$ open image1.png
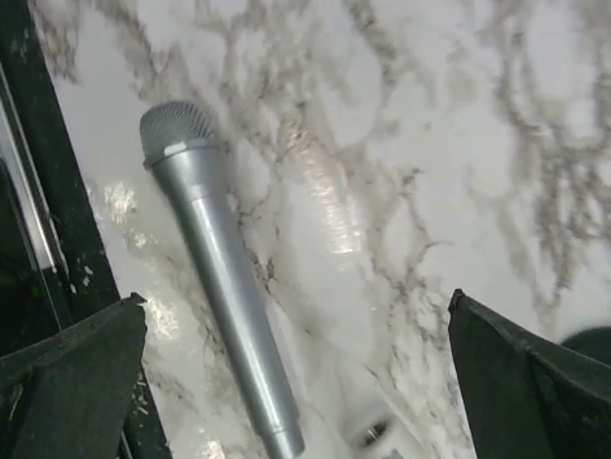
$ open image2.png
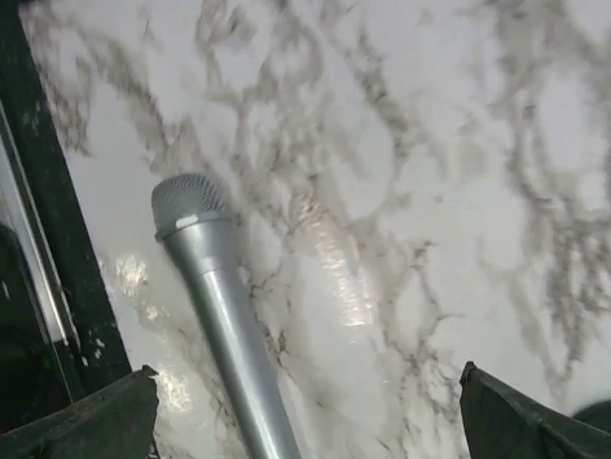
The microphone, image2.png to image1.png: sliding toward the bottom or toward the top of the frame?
toward the top
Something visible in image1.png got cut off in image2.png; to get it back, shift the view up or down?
down
